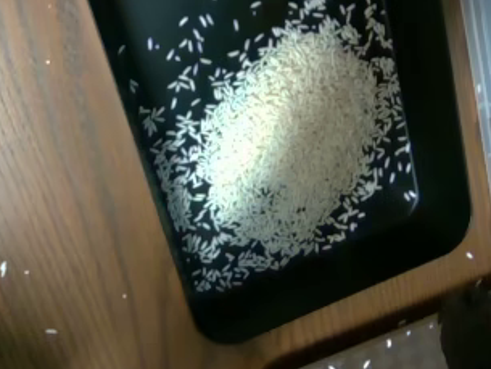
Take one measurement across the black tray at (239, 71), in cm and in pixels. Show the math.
Actual size ~ 18.9 cm
Edge pixels: (126, 108), (440, 6)
Size in the image = sqrt((440 - 126)**2 + (108 - 6)**2) = 330 px
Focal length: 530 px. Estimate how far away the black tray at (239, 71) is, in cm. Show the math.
Distance from the camera = focal length * actual size / size in the image = 530 * 18.9 / 330 = 30.4 cm
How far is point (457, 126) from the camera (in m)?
0.315
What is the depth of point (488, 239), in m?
0.385
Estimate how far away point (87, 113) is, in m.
0.298
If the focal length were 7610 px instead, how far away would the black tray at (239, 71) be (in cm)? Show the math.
Distance from the camera = focal length * actual size / size in the image = 7610 * 18.9 / 330 = 435.8 cm
